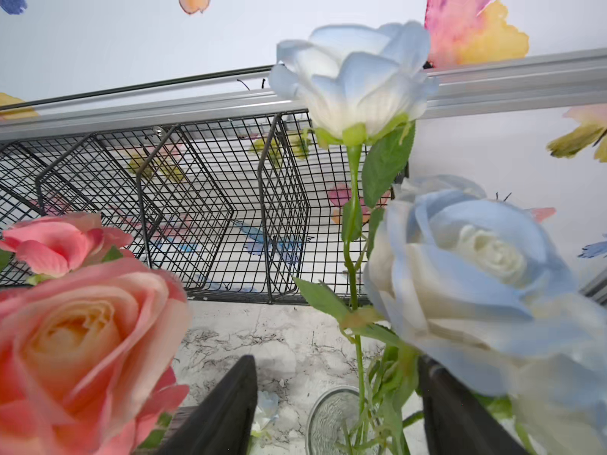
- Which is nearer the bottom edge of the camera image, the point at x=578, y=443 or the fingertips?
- The point at x=578, y=443.
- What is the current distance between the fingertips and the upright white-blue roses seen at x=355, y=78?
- About 11.2 cm.
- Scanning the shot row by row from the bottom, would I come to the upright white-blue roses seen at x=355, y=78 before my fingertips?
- No.
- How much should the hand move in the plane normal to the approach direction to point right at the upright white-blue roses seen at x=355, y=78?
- 0.9 cm to the right; 9.2 cm up.
